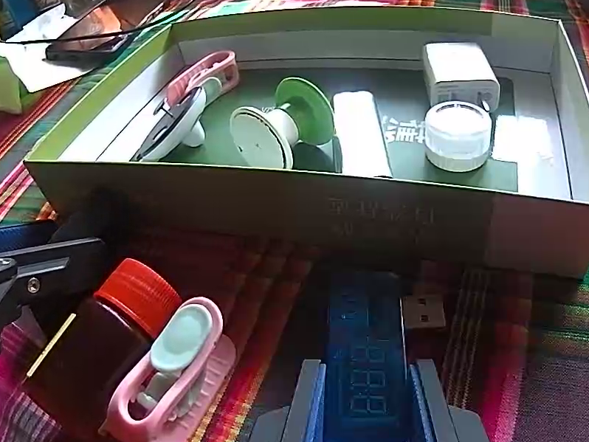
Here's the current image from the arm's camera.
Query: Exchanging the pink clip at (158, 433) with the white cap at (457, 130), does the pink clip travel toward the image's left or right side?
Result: right
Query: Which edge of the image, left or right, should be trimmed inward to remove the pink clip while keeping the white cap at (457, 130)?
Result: left
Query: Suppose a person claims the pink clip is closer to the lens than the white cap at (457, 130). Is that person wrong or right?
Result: right
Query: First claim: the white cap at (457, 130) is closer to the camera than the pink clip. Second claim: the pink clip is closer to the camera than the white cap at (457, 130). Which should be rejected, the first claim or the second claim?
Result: the first claim
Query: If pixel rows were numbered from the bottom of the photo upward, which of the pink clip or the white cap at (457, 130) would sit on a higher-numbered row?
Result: the white cap
